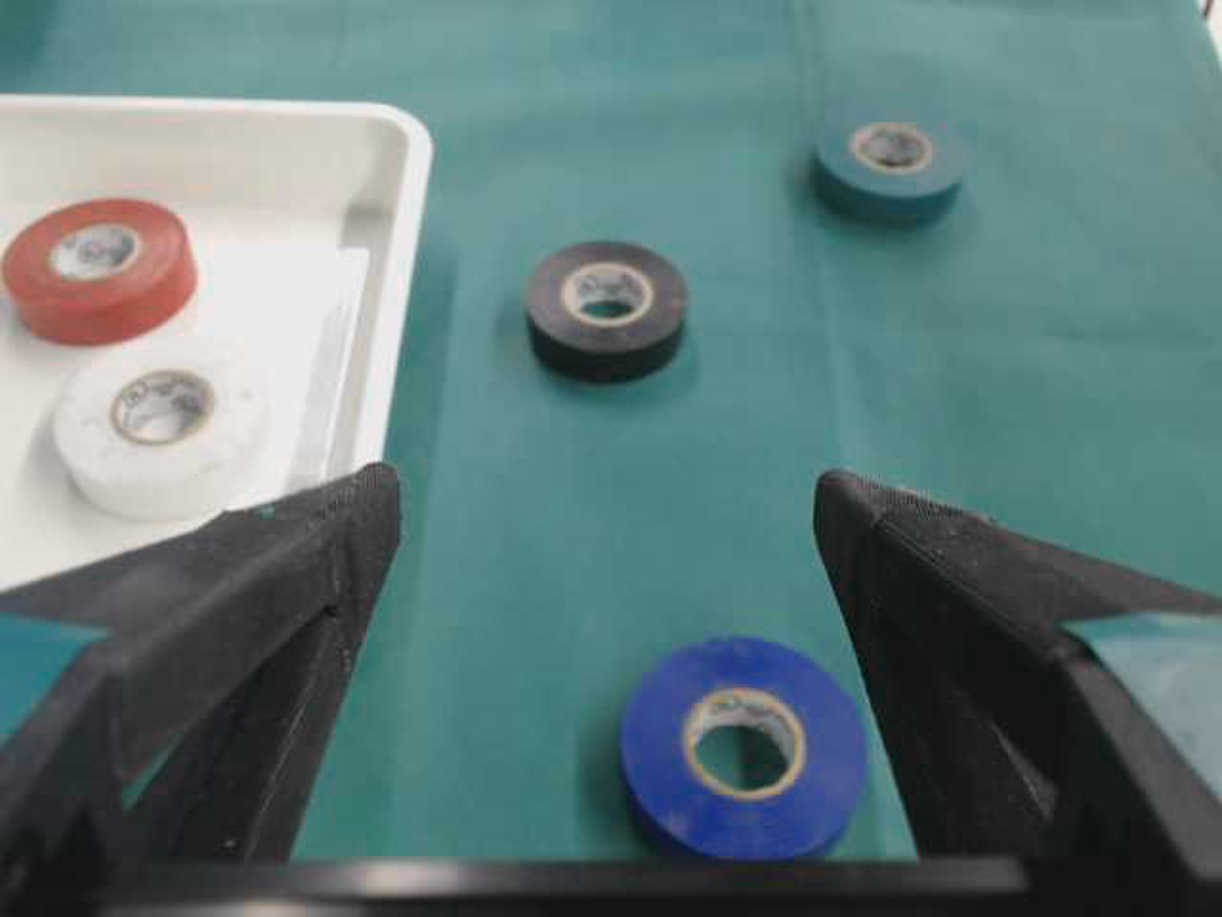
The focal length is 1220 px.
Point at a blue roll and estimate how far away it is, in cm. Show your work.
Pixel: (760, 686)
Edges: (621, 748), (863, 748)
Span in the image = 863 - 621 = 242 px
Real span: about 7.4 cm
Distance = focal length * real span / span in the image = 1220 * 7.4 / 242 = 37.3 cm
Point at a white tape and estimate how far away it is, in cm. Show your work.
Pixel: (163, 419)
Edges: (54, 427), (264, 427)
Span in the image = 264 - 54 = 210 px
Real span: about 7.5 cm
Distance = focal length * real span / span in the image = 1220 * 7.5 / 210 = 43.6 cm
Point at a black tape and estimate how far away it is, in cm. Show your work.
Pixel: (604, 300)
Edges: (527, 312), (684, 312)
Span in the image = 684 - 527 = 157 px
Real span: about 6.3 cm
Distance = focal length * real span / span in the image = 1220 * 6.3 / 157 = 49.0 cm
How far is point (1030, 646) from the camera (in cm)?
10.1
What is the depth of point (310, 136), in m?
0.54
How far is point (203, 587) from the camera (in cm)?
11.0
